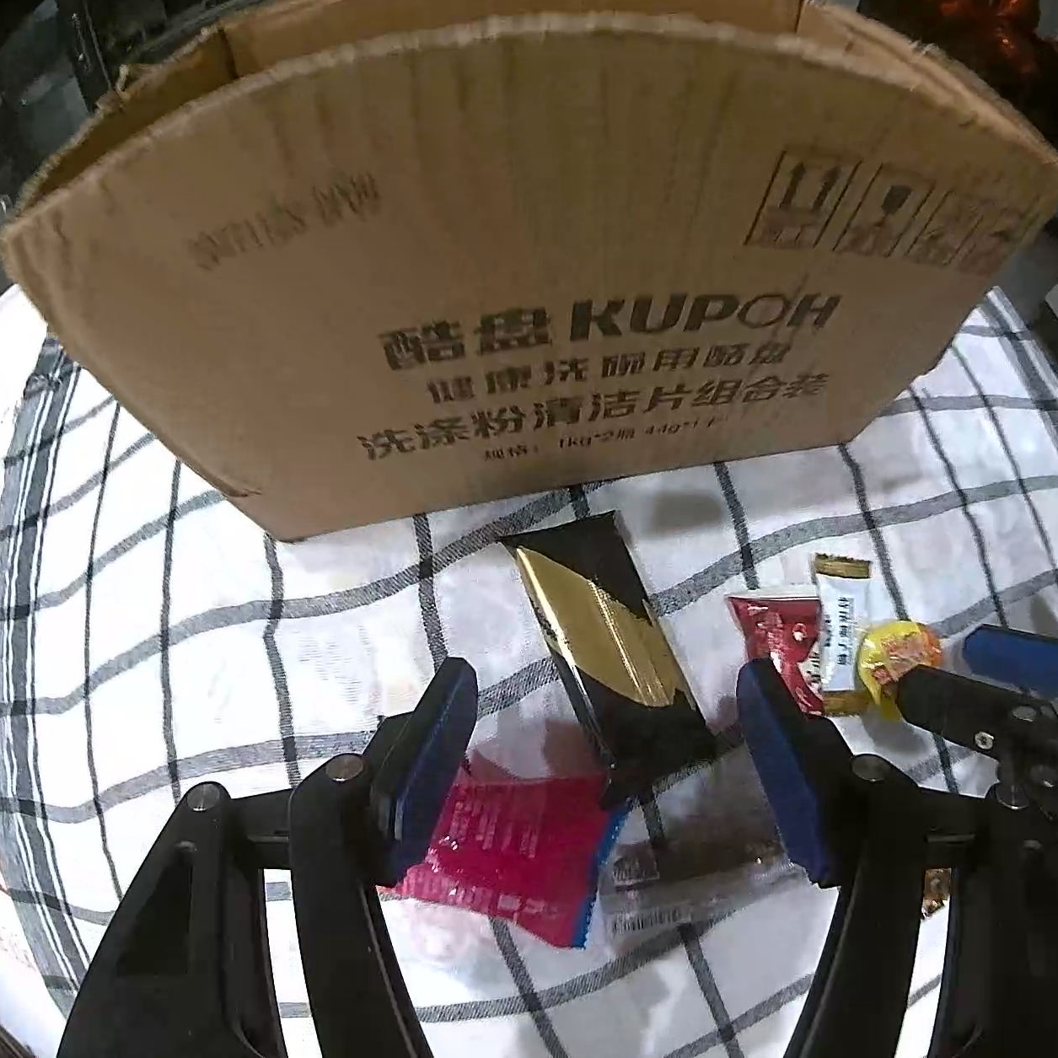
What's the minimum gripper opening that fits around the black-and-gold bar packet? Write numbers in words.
Three centimetres.

